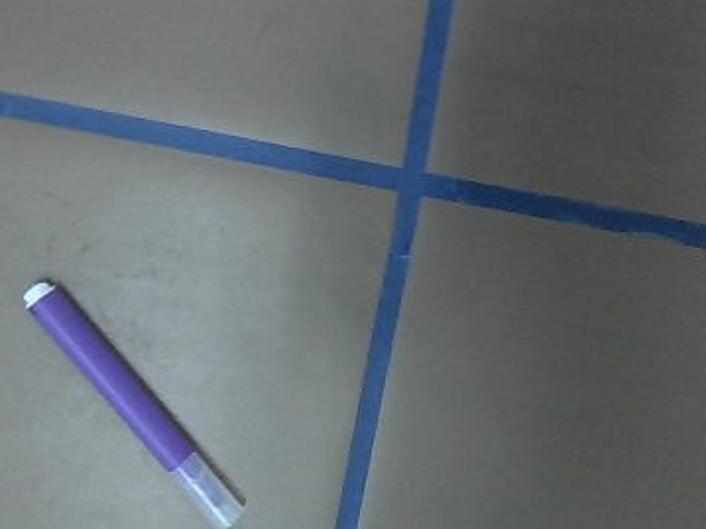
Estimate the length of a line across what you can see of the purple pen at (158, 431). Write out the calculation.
Physical span ≈ 13.5 cm
Opposite edges: (33, 285), (235, 521)
Span in pixels = √((235 - 33)² + (521 - 285)²) = 311 px
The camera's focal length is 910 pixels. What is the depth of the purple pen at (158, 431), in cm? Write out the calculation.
Distance from the camera = focal length · physical span / span in pixels = 910 · 13.5 / 311 = 39.5 cm
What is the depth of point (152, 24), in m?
0.37
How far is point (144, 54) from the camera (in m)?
0.38
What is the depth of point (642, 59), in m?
0.38
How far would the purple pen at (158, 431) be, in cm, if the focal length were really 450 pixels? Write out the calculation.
Distance from the camera = focal length · physical span / span in pixels = 450 · 13.5 / 311 = 19.5 cm
